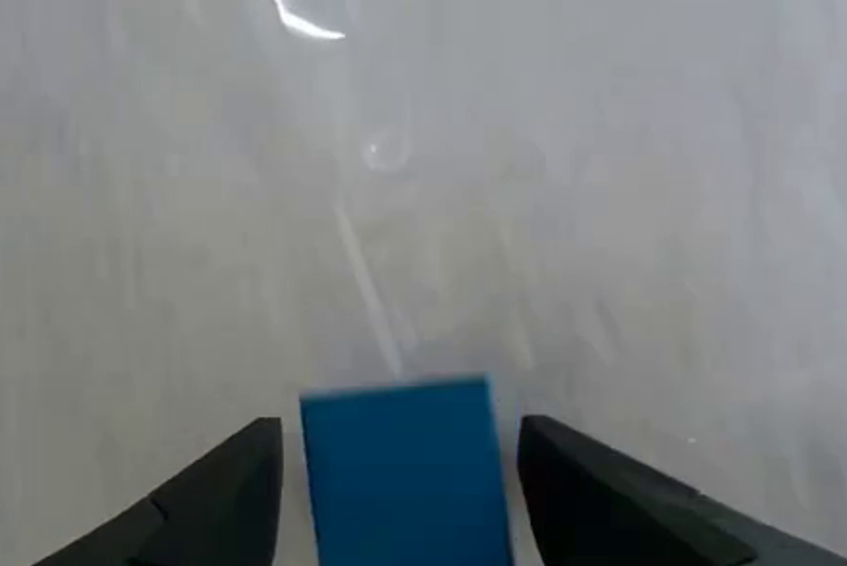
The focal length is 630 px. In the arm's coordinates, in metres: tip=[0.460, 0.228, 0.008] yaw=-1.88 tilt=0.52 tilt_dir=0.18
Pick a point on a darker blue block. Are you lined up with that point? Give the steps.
Darker blue block: at (408, 512)
Going straight down, the gripper lands at: (415, 453)
Offset right in the picture ≈ 0.002 m
Offset up in the picture ≈ -0.007 m
Picture right, in the arm's axes = (cos(yaw), sin(yaw)) = (cos(-1.88), sin(-1.88)) = (-0.304, -0.953)
Picture up, in the arm's axes = (-sin(yaw), cos(yaw)) = (0.953, -0.304)
Move = offset right × picture right + offset up × picture up = 0.002 × (-0.304, -0.953) + (-0.007) × (0.953, -0.304) = (-0.007, 0.000) m
Goal = tip + move = (0.460, 0.228) + (-0.007, 0.000) = (0.453, 0.228) m
Distance to move = √((-0.007)² + 0.000²) = 0.007 m
Lined up (within 0.02 m)? 0.007 < 0.02, so yes
